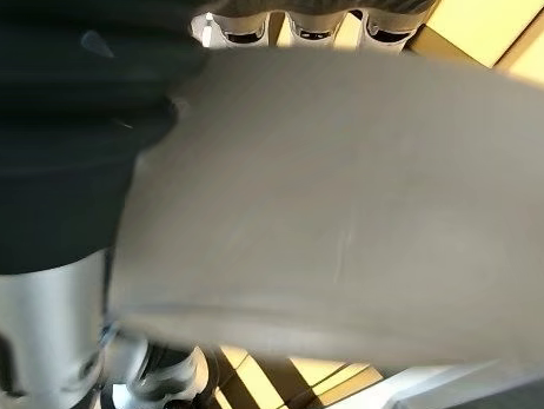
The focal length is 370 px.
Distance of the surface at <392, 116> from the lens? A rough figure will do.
Approximately 9 cm.
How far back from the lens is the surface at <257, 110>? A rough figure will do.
Approximately 8 cm.
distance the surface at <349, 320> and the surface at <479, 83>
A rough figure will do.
Approximately 6 cm.
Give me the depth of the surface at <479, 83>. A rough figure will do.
Approximately 9 cm.
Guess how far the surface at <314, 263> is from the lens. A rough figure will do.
Approximately 10 cm.
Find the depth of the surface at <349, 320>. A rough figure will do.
Approximately 9 cm.
